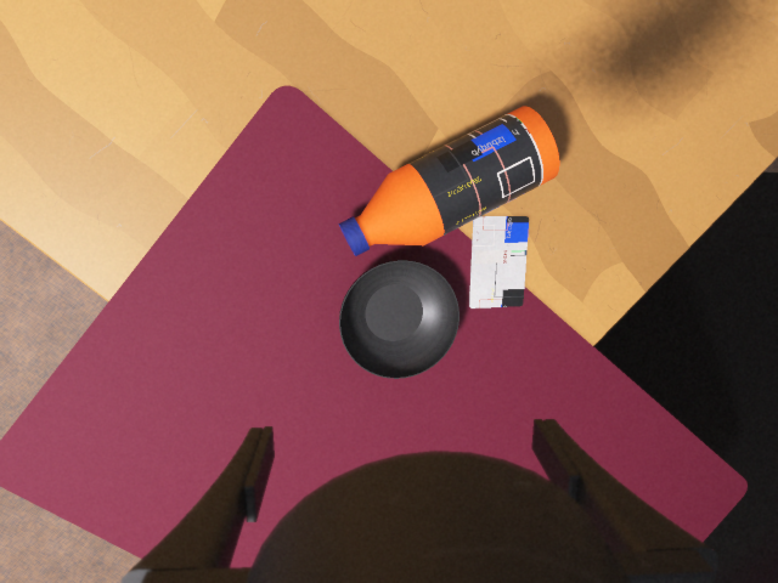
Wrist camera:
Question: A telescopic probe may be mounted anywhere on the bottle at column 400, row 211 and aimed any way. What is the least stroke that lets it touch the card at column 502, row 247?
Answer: 2 cm

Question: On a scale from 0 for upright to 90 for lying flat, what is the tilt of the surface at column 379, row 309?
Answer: 90 degrees

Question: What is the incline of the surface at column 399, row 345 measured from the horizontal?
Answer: 23 degrees

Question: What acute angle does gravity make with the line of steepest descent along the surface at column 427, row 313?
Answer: 68 degrees

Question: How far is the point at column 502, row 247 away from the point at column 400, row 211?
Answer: 13 cm

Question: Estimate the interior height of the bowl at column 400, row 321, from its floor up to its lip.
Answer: 3 cm

